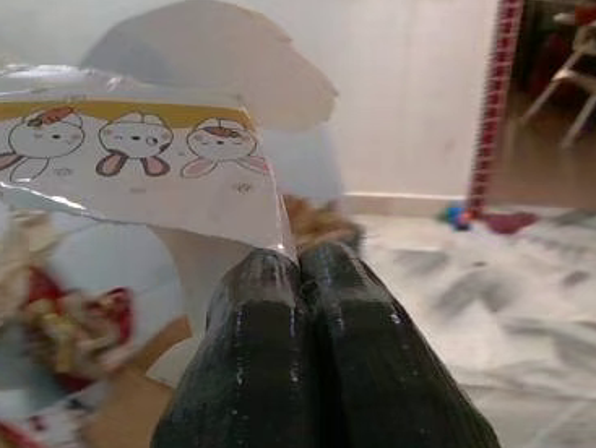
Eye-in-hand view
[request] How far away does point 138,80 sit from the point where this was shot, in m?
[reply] 0.167 metres
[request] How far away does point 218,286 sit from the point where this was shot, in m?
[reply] 0.094 metres
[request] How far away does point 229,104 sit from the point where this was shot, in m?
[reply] 0.143 metres
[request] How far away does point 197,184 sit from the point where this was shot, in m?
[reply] 0.120 metres
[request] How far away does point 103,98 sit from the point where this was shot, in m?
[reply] 0.144 metres
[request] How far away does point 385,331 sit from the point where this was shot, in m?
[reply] 0.071 metres
